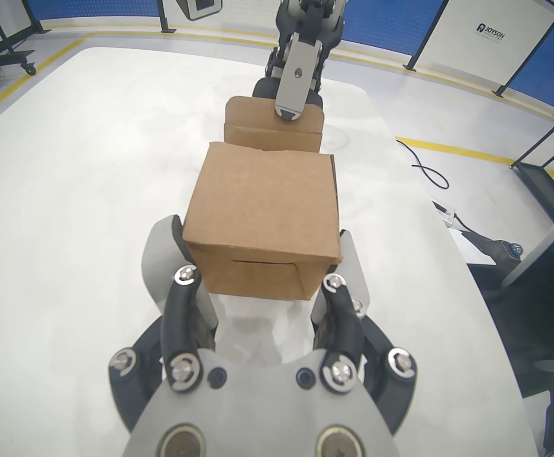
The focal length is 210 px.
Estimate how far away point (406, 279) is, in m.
0.20
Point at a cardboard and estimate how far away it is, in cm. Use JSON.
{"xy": [260, 232], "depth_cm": 10.4}
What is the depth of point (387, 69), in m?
2.29
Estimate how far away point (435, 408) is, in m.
0.14
